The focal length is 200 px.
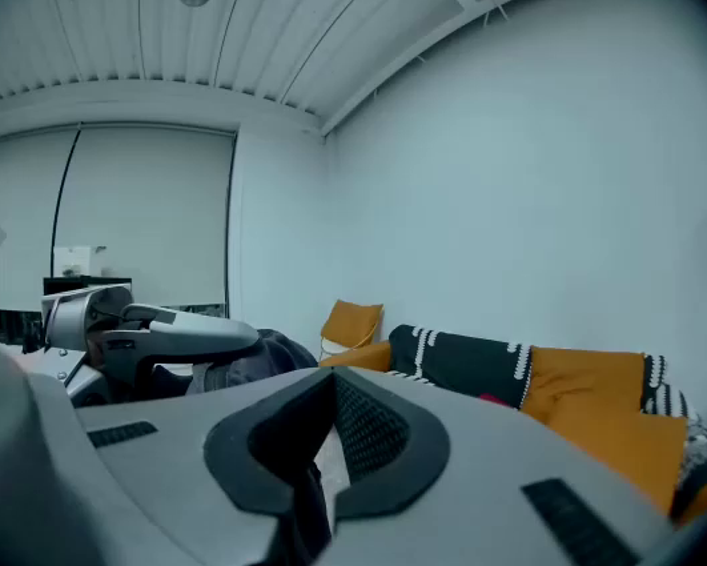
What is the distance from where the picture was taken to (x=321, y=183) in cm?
211.1

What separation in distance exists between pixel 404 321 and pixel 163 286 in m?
2.084

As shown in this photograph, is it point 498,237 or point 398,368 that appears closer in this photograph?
point 498,237

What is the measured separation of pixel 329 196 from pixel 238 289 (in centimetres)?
142.8

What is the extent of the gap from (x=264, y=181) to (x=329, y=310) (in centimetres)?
151.8

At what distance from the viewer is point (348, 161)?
1933mm

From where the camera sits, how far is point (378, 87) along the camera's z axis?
1.511 metres

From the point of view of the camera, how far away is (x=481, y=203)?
104.1 cm

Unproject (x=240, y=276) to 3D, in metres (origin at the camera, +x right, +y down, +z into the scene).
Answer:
(-1.007, -0.050, 1.632)

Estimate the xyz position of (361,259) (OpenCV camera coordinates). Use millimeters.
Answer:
(75, -219, 1833)

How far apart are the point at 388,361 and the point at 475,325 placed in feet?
2.153

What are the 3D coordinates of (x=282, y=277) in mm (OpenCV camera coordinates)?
(-684, -47, 1878)

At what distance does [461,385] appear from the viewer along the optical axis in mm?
1063

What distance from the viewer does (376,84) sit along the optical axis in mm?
1336

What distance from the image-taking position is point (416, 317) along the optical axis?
1.434m

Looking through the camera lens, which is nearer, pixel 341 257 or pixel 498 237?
pixel 498 237

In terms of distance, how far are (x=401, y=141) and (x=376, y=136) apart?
0.339m

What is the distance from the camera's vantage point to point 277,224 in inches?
71.76

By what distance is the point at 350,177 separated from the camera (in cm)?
191.4

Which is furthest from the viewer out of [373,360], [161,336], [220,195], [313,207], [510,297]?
[313,207]

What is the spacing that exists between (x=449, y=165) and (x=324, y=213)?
4.541 feet

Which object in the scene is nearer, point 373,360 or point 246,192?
point 373,360

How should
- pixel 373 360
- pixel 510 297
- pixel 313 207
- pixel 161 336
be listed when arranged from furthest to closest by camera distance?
pixel 313 207 → pixel 373 360 → pixel 510 297 → pixel 161 336
